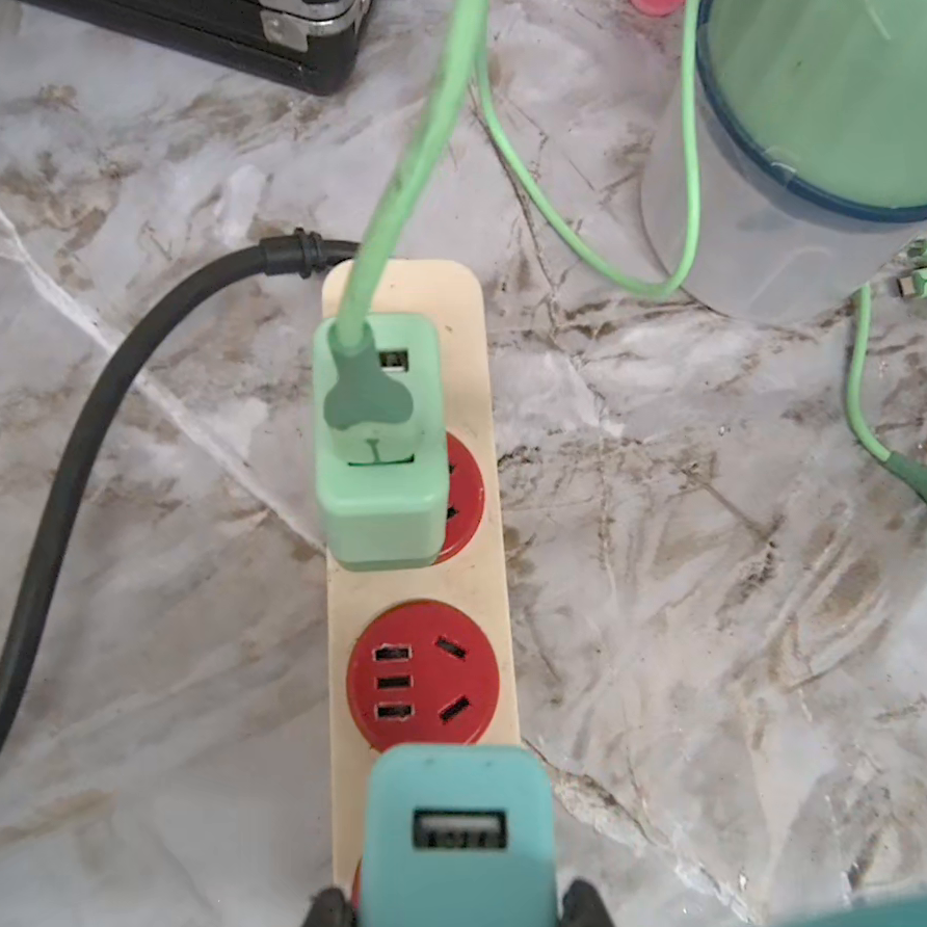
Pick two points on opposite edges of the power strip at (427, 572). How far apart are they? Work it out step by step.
Real size ~ 4.4 cm
Edge pixels: (328, 574), (504, 571)
Size in pixels = sqrt((504 - 328)**2 + (574 - 571)**2) = 176 px
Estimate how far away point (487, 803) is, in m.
0.092
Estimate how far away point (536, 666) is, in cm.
20.2
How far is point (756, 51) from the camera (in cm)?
16.9
